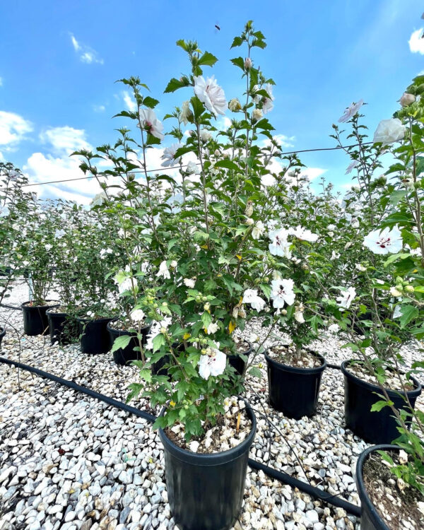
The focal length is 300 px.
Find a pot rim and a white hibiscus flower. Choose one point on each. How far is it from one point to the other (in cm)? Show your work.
Pot rim: pixel (210, 456), depth ≈ 76.7 cm
White hibiscus flower: pixel (210, 95), depth ≈ 66.0 cm
Offset across the image ≈ 86.4 cm
Depth offset = 76.7 - 66.0 = 10.7 cm
Straight-line distance = √(offset across the image² + depth offset²) = √(86.4² + 10.7²) = 87.1 cm
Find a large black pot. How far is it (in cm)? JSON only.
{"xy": [364, 403], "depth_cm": 117.6}
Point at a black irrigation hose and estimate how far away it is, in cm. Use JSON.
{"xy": [307, 487], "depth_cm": 94.5}
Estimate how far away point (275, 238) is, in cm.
76.0
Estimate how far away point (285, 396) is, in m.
1.277
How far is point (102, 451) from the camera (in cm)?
109.9
